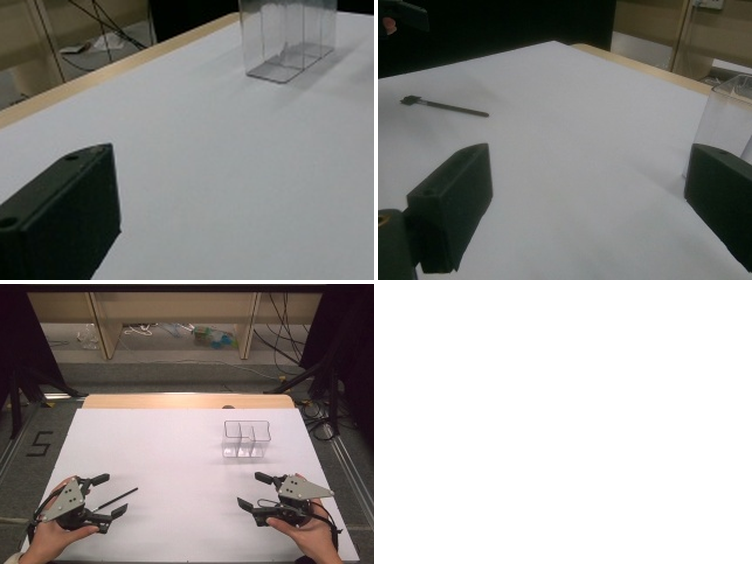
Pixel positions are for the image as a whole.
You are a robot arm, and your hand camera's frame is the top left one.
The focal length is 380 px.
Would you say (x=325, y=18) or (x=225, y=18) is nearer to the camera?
(x=325, y=18)

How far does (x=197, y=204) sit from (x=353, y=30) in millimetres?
414

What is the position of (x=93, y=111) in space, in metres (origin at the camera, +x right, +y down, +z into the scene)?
(-0.100, -0.031, 0.437)

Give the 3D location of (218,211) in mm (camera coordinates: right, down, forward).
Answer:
(23, 51, 272)

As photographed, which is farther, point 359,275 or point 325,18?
point 325,18

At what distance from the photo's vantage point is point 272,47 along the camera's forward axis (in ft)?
1.332

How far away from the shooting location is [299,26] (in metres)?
0.403

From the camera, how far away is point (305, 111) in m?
0.365

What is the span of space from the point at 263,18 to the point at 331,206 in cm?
22.6

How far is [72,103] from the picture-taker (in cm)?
46.6

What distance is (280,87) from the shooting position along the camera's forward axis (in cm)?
41.6

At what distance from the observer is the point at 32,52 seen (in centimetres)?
170.7

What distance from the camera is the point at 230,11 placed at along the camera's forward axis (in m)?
1.591

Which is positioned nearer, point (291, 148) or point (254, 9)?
point (291, 148)

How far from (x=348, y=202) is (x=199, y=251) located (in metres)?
0.110

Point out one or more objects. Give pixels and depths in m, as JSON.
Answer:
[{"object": "container", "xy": [291, 22], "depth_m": 0.390}]

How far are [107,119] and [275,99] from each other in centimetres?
18.0

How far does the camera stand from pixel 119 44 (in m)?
1.961
